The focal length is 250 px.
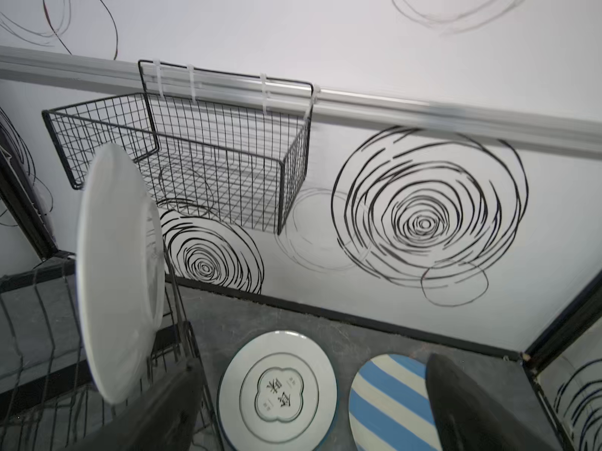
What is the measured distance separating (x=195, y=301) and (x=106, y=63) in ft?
1.43

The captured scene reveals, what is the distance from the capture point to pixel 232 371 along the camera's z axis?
0.44m

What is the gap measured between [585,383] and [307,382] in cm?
49.3

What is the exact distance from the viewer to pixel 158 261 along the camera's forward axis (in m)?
0.26

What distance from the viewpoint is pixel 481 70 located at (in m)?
0.31

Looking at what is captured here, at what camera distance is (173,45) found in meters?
0.39

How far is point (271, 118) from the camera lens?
389 mm

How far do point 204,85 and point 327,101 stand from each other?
0.18 meters

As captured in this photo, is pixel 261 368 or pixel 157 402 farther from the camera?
pixel 261 368

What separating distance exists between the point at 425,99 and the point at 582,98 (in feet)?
0.62

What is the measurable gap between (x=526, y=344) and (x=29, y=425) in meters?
0.89

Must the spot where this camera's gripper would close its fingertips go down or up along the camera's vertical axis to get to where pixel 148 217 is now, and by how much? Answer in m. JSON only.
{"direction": "up", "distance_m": 0.057}

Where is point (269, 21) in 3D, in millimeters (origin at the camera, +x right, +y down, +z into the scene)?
(-42, -258, 344)

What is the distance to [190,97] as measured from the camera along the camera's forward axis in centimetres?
38.9

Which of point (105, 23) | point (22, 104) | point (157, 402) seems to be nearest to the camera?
point (157, 402)

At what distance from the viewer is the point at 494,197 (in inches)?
15.35

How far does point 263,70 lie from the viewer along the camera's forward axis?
376 mm

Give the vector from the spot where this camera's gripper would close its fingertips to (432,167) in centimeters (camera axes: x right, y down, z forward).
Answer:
(20.5, -13.6, 29.7)

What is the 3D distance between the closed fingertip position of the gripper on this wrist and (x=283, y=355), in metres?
0.42

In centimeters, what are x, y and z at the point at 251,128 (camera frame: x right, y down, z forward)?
(-7.7, -14.3, 40.5)

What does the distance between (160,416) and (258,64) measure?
0.41m

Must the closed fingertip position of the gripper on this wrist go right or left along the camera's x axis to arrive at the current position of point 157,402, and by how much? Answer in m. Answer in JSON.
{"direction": "left", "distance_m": 0.046}

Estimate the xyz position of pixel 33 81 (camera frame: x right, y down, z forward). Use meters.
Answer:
(-0.495, -0.249, 0.494)

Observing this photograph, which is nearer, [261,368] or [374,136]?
[374,136]

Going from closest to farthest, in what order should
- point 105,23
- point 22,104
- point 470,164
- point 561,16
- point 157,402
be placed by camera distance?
1. point 157,402
2. point 561,16
3. point 470,164
4. point 105,23
5. point 22,104

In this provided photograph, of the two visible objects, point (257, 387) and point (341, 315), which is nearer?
point (257, 387)

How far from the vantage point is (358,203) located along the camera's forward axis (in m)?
0.46
